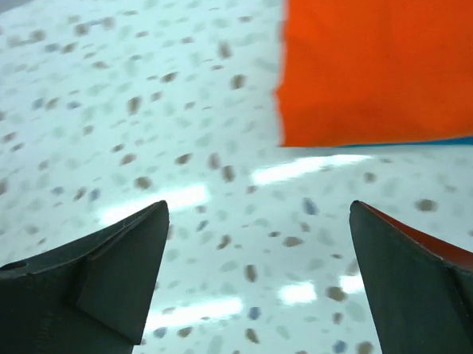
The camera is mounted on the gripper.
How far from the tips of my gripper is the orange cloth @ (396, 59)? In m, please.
It measures 0.212 m.
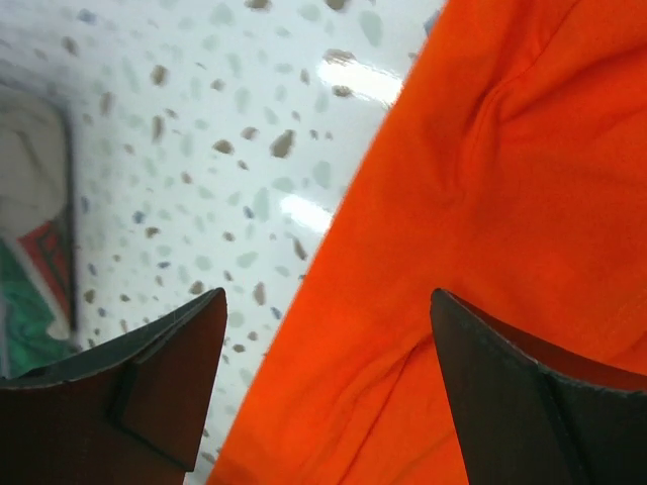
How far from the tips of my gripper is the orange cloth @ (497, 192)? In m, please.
It measures 0.124 m.
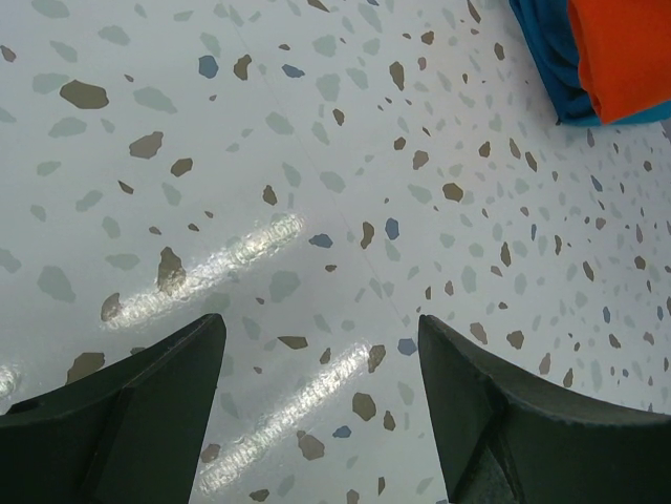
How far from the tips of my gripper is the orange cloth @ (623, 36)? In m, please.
It measures 0.389 m.
